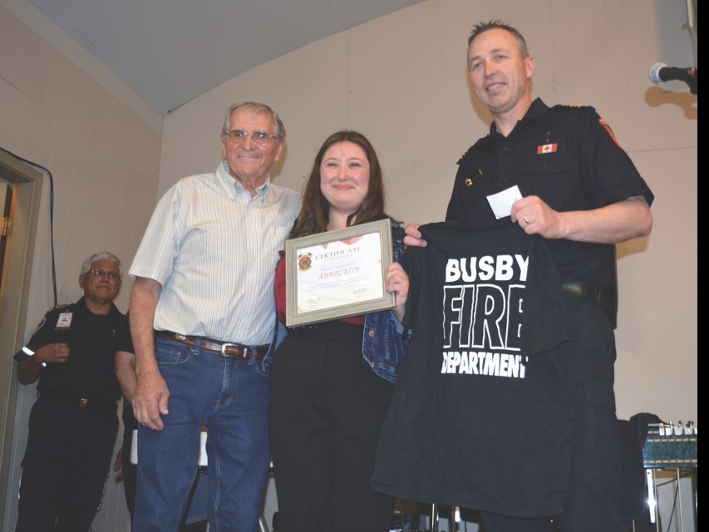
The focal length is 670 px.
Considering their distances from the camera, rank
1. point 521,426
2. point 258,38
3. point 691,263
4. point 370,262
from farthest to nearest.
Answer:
point 258,38 → point 691,263 → point 370,262 → point 521,426

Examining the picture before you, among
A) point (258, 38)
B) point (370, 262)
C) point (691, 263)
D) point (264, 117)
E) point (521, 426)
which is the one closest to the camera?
point (521, 426)

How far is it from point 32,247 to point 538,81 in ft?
11.9

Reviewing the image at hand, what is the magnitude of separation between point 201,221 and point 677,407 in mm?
3382

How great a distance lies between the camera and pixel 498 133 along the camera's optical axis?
82.6 inches

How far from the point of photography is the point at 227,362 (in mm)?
2055

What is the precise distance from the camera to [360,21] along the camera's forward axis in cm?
543

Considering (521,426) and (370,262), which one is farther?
(370,262)

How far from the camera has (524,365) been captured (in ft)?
5.50

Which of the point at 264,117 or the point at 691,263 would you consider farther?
the point at 691,263

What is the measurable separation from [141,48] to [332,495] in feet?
13.5

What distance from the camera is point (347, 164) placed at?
213 cm

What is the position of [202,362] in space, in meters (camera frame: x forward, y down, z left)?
(2.04, 0.29, 0.46)

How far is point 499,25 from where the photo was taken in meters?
2.14

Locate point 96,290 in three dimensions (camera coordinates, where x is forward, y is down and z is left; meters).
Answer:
(4.27, 0.16, 1.65)

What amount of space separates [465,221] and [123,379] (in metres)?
1.85

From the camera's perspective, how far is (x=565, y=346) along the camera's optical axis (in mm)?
1630

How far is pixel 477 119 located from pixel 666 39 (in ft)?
4.53

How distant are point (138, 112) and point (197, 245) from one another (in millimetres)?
3613

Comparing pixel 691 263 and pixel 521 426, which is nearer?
pixel 521 426

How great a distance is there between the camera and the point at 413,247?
6.41 feet

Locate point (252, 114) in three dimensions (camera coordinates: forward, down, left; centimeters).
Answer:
(232, -53, 35)

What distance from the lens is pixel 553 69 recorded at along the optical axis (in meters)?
4.86
